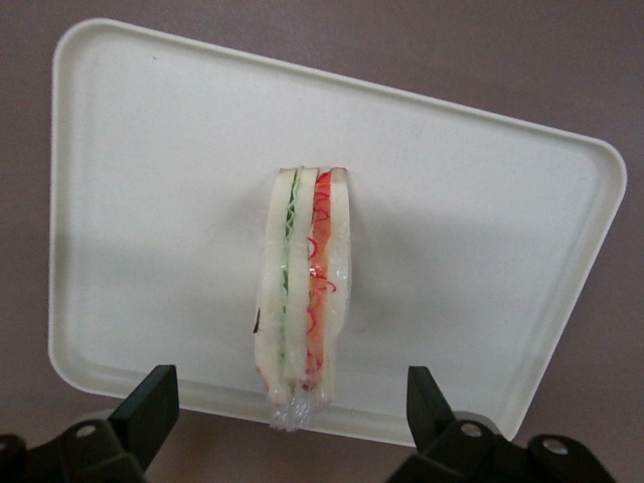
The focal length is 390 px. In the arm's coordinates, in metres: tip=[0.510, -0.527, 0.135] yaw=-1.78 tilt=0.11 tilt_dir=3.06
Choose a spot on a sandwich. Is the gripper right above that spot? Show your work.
Sandwich: pixel (303, 292)
Going straight down, the gripper lands at: (300, 316)
Offset right in the image ≈ 0.002 m
Offset up in the image ≈ 0.012 m
Image right, in the arm's axes = (cos(yaw), sin(yaw)) = (cos(-1.78), sin(-1.78)) = (-0.208, -0.978)
Image up, in the arm's axes = (-sin(yaw), cos(yaw)) = (0.978, -0.208)
Move = offset right × image right + offset up × image up = 0.002 × (-0.208, -0.978) + 0.012 × (0.978, -0.208) = (0.011, -0.004) m
Target = tip + move = (0.510, -0.527) + (0.011, -0.004) = (0.521, -0.531) m
Length of the move = √(0.011² + (-0.004)²) = 0.012 m
Lined up (within 0.02 m)? 0.012 < 0.02, so yes
